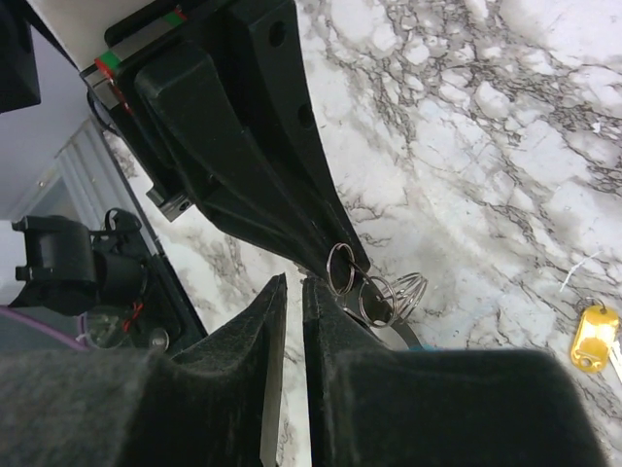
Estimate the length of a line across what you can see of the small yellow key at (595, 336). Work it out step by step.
Real size ≈ 4.9 cm
Edges: (584, 371), (605, 306)
Size in pixels = √((605 - 584)² + (371 - 306)²) = 68 px
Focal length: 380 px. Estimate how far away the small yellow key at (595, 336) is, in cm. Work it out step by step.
Depth = focal length · real size / size in pixels = 380 · 4.9 / 68 = 27.4 cm
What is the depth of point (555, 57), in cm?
32.3
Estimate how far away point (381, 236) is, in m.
0.357
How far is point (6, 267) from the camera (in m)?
0.321
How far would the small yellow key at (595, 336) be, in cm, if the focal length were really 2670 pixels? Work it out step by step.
Depth = focal length · real size / size in pixels = 2670 · 4.9 / 68 = 192.4 cm
